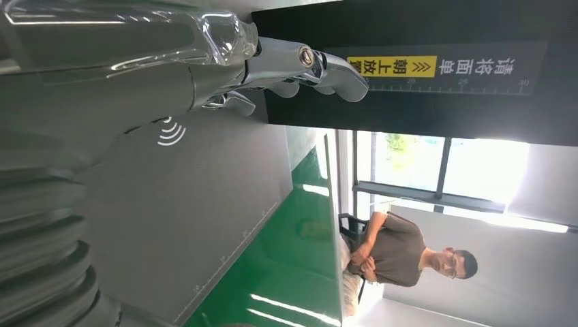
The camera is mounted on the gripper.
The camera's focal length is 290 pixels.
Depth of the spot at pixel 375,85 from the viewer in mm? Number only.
304

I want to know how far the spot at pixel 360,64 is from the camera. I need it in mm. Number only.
300

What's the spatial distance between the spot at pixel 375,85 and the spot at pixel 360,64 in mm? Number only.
26

